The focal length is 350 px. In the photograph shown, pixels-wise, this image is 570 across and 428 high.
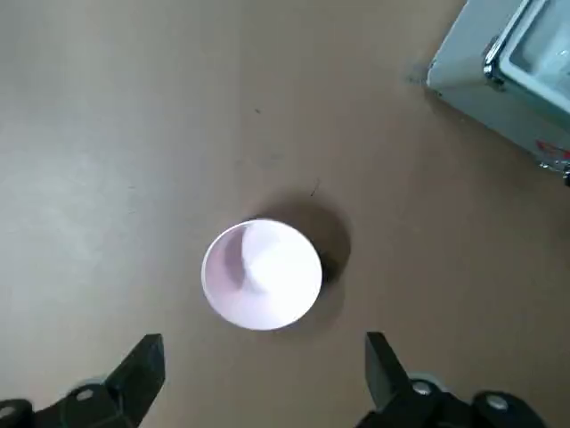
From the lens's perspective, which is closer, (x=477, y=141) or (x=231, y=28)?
(x=231, y=28)

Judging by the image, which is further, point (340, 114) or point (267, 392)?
point (267, 392)

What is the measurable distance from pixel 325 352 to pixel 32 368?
365mm

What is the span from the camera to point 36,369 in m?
0.428

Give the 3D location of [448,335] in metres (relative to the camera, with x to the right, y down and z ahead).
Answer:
(0.193, 0.143, 0.408)

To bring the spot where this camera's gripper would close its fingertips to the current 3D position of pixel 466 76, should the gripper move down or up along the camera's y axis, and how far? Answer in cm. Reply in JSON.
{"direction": "up", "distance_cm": 15.5}

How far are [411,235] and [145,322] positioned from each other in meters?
0.322

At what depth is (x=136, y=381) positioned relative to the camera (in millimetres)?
116

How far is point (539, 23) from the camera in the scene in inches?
9.54

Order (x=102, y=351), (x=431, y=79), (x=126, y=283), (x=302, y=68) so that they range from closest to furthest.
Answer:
(x=431, y=79), (x=302, y=68), (x=126, y=283), (x=102, y=351)

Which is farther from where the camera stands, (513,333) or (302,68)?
(513,333)

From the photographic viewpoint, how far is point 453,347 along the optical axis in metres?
0.412

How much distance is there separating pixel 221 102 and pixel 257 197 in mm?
101

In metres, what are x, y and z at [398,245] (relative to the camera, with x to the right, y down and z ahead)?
(0.123, 0.033, 0.377)

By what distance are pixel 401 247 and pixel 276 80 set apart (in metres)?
0.218

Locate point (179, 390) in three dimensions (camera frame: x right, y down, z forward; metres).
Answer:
(-0.135, 0.222, 0.434)

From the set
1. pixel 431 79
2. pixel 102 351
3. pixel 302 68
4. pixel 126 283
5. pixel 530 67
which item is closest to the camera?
pixel 530 67

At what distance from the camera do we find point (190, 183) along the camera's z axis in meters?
0.360

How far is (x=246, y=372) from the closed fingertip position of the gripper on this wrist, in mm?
307

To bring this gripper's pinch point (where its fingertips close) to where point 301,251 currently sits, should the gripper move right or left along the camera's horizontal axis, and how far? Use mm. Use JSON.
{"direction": "right", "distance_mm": 25}

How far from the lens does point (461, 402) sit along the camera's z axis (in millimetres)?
99

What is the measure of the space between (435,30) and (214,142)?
0.234 meters

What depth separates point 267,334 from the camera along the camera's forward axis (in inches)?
16.20

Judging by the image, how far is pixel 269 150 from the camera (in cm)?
35.0

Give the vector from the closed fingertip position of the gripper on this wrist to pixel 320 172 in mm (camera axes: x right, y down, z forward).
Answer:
(44, -99, 201)

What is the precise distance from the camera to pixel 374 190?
361 millimetres

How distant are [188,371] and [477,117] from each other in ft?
1.403
